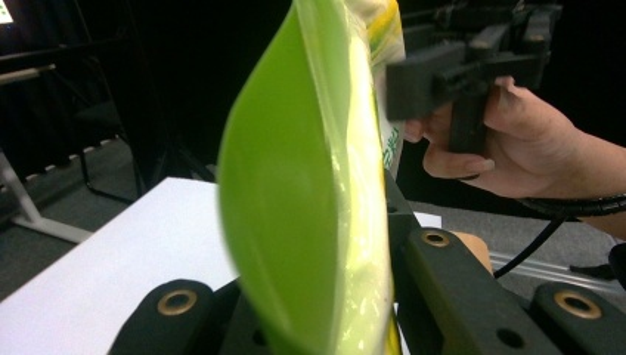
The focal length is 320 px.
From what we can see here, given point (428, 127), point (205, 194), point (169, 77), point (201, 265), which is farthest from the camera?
point (169, 77)

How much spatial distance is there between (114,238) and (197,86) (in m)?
0.898

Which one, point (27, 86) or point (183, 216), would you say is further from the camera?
point (27, 86)

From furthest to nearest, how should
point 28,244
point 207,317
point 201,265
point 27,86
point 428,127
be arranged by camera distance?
point 27,86 > point 28,244 > point 201,265 > point 428,127 > point 207,317

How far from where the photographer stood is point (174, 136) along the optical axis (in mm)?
1425

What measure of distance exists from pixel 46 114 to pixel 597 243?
2.988 meters

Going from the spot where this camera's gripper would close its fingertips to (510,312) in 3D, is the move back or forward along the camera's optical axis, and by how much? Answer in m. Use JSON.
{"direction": "back", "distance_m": 0.065}

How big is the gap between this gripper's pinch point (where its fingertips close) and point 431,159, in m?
0.143

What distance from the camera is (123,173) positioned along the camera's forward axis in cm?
196.7

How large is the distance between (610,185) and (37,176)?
259.0 cm

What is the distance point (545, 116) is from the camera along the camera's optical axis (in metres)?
0.190

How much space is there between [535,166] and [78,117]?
78.08 inches

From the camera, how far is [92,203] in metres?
1.715

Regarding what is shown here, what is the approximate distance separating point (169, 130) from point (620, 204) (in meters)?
1.461

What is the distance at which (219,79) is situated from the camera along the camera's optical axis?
1.185 meters

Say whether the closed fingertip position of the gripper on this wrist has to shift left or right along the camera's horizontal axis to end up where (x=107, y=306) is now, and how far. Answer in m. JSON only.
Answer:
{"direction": "left", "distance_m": 0.253}

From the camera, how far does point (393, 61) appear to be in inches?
4.77

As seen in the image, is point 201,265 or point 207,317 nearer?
point 207,317

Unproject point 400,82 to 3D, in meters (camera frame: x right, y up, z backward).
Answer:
(0.033, 0.036, -0.122)

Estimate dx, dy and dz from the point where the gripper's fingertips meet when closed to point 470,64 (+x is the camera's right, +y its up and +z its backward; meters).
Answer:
(0.058, 0.056, -0.023)

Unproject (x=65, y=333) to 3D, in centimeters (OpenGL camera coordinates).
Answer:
(-26.9, -16.9, -34.6)

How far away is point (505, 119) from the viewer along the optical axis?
0.595 feet

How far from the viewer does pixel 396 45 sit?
0.390ft

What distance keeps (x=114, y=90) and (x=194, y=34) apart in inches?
17.18

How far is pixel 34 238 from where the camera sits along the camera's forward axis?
147.3 cm

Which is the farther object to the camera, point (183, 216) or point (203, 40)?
point (203, 40)

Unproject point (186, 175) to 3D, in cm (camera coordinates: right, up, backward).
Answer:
(-61.8, 1.3, -156.4)
